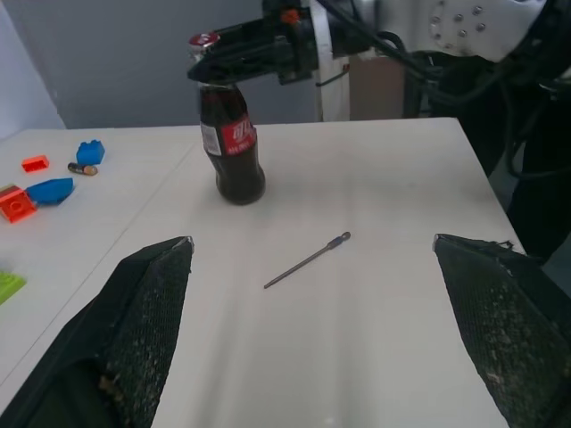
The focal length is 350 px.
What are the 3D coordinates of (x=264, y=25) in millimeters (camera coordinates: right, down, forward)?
(-15, -150, 272)

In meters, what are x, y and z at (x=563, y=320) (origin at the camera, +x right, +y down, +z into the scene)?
(0.048, 0.018, 0.059)

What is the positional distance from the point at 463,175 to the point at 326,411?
11.78 inches

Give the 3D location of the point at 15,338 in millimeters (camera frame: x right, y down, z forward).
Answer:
(-217, 98, 284)

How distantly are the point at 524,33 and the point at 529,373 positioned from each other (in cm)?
26.6

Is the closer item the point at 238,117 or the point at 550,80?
the point at 550,80

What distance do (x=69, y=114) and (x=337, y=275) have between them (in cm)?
77.1

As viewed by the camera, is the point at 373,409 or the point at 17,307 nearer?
the point at 373,409

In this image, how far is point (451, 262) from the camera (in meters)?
0.10

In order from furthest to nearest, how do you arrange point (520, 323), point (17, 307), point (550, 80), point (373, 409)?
point (17, 307), point (550, 80), point (373, 409), point (520, 323)

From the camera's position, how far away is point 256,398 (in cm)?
22.3

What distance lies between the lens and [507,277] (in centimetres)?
7.1

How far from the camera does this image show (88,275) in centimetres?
33.4

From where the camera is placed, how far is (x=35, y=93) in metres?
0.72

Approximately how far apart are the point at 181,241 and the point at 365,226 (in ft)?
0.86

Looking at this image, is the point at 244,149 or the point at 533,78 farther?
the point at 244,149

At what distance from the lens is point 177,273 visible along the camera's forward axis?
0.300 feet

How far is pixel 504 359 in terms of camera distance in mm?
71

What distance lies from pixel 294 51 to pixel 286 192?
0.17 m

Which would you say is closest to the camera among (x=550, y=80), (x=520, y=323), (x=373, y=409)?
(x=520, y=323)

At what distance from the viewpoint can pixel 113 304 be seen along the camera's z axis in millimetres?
64

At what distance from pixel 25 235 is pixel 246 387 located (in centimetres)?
33.1

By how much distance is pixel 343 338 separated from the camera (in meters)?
0.25
